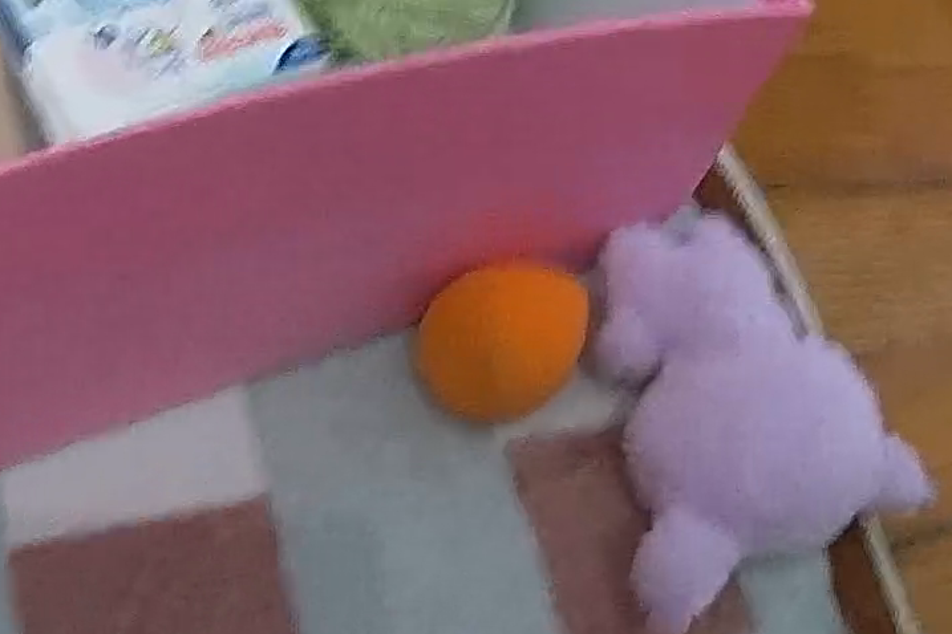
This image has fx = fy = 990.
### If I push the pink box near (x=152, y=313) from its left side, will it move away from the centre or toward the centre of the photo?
Toward the centre

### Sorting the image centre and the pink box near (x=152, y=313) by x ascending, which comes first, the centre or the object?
The object

